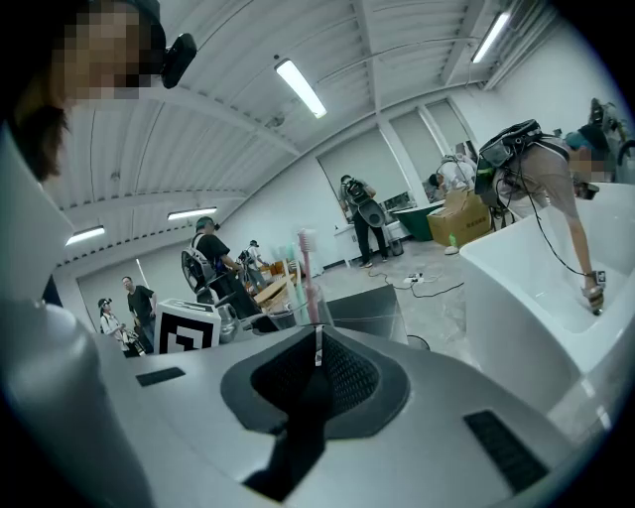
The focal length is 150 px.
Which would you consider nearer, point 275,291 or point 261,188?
point 275,291

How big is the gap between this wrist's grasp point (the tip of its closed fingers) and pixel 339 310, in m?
0.229

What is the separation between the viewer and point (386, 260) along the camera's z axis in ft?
8.025

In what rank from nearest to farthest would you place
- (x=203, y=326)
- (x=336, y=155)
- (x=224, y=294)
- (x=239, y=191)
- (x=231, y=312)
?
1. (x=203, y=326)
2. (x=231, y=312)
3. (x=224, y=294)
4. (x=336, y=155)
5. (x=239, y=191)

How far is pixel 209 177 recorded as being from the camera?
93.69 inches

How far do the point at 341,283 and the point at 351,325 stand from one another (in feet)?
7.427

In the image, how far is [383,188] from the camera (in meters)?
2.945

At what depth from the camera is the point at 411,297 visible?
1.283 metres

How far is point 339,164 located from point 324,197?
843mm

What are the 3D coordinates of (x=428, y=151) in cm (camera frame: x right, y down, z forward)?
(228.4, -214.6, 236.7)

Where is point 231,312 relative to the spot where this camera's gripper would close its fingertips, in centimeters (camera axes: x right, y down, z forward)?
(-10.8, 2.4, 6.9)

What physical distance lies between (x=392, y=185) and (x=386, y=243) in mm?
1331

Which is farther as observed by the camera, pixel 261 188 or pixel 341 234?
pixel 261 188

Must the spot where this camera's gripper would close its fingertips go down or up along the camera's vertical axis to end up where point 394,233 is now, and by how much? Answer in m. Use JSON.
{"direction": "up", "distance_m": 0.464}

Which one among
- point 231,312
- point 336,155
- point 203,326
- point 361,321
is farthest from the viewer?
point 336,155

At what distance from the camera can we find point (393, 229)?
2.822 m

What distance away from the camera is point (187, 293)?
3415 millimetres

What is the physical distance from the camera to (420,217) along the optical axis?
215.6 cm

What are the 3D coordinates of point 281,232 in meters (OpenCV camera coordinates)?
(-0.975, -0.556, 3.838)

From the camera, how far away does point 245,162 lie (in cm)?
258.4

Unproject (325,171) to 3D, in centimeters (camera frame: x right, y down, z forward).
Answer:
(16.7, -191.1, 321.2)

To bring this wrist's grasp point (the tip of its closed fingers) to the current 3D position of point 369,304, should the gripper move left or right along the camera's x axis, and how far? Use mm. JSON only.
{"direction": "right", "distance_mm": 108}

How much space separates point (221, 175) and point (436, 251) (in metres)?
4.020

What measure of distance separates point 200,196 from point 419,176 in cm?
459.4

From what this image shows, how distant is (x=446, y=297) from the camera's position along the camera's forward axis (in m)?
1.020

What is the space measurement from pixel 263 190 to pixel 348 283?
3.196 meters
